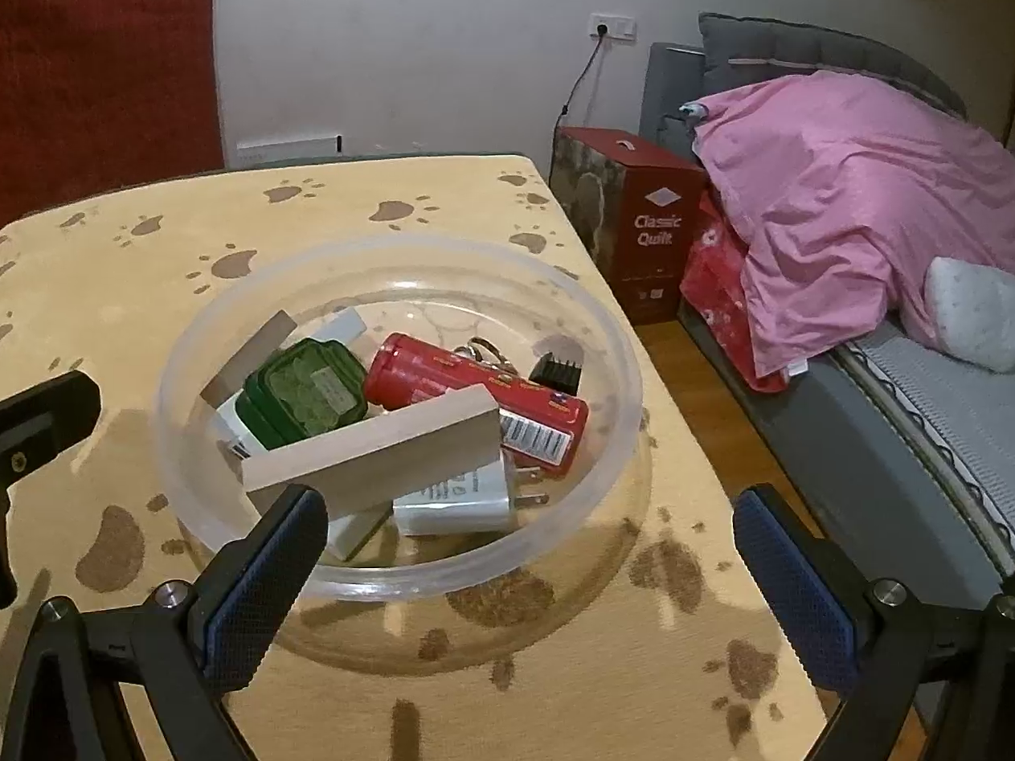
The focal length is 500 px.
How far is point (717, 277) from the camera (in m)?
1.32
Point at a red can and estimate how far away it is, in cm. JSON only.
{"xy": [541, 422], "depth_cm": 19.1}
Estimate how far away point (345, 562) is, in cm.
16.6
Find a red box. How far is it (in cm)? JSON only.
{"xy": [626, 193], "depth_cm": 128.5}
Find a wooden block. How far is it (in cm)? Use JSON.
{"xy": [371, 461], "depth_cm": 15.1}
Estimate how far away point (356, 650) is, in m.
0.14
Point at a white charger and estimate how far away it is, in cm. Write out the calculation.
Position in the image: (474, 501)
Edges: (457, 475), (481, 532)
Apparent span = √((481 − 457)² + (532 − 475)²) = 62 px
Physical span ≈ 2.3 cm
Depth = focal length × physical span / apparent span = 500 × 2.3 / 62 = 18.5 cm
